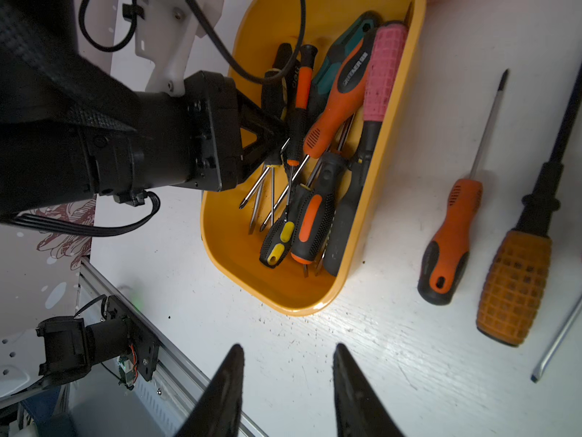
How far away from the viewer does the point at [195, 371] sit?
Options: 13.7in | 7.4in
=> 13.7in
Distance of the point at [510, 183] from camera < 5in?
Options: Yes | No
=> No
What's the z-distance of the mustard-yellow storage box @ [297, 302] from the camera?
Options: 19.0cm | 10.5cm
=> 19.0cm
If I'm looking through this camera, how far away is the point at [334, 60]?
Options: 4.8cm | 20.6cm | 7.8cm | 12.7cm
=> 20.6cm
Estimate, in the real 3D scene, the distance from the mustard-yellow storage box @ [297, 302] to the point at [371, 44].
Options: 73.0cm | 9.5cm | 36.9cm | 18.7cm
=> 18.7cm
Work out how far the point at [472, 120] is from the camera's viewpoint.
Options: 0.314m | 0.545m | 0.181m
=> 0.181m
